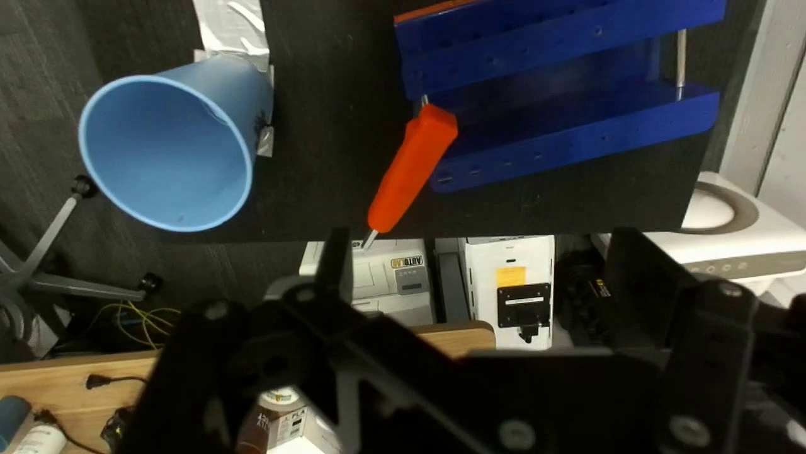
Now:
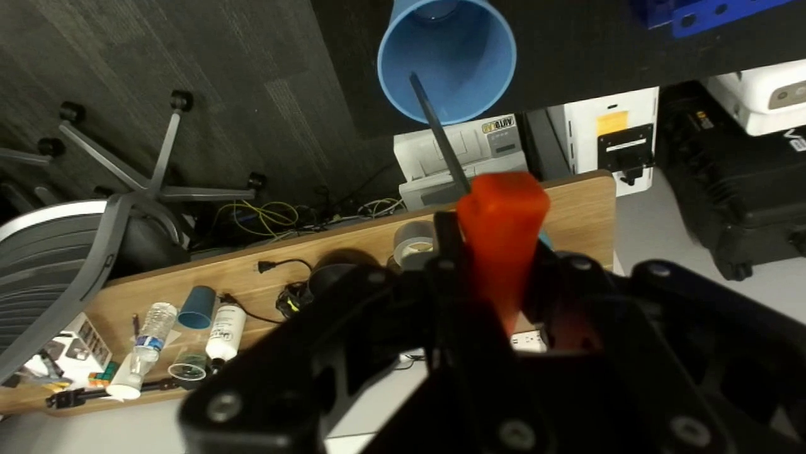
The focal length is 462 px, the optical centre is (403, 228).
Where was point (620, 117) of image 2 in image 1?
[518, 272]
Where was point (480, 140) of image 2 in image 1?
[388, 275]
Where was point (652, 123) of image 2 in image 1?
[549, 283]
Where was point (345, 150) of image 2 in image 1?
[253, 264]
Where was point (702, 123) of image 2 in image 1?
[600, 290]
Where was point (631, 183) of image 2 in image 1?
[528, 340]
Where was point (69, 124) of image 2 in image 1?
out of view
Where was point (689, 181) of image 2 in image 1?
[588, 346]
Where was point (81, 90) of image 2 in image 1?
out of view
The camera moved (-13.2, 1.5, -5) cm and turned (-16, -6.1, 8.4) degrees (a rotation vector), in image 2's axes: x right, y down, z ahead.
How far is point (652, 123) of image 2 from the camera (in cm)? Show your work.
Match in image 1: (549, 283)
Lens distortion: small
Without the rotation = (549, 283) rotated by (16, 6.1, -8.4) degrees = (605, 126)
Disparity in x = 605 - 652 = -47 px
Pixels from centre = 605 - 403 = 202 px
Depth = (focal length * move right - pixels from centre * move ahead) / disparity = (462 * (-13.2) - 202 * (-5)) / (-47) = (-6098.4 - (-1010)) / (-47) = -5088.4 / (-47) = 108.3 cm
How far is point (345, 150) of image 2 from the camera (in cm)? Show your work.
Match in image 1: (253, 264)
Lens distortion: small
Without the rotation = (253, 264) rotated by (16, 6.1, -8.4) degrees = (302, 153)
Disparity in x = 302 - 345 = -43 px
Pixels from centre = 302 - 403 = -101 px
Depth = (focal length * move right - pixels from centre * move ahead) / disparity = (462 * (-13.2) - (-101) * (-5)) / (-43) = (-6098.4 - 505) / (-43) = -6603.4 / (-43) = 153.6 cm
